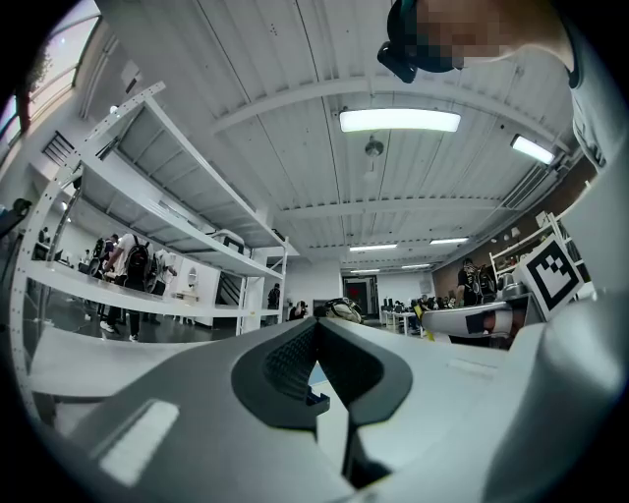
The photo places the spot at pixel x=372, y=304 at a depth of 5.6 m.
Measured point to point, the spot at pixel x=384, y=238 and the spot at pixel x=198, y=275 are 5.2 m apart.
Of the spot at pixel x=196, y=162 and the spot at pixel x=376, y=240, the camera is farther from the spot at pixel x=376, y=240.
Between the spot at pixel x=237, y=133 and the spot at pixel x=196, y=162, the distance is 1.1 m.
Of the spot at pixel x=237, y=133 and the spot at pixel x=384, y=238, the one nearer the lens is the spot at pixel x=237, y=133.
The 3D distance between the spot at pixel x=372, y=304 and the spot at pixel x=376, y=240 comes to 3.0 m.
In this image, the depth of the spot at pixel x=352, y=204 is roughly 2.6 m.
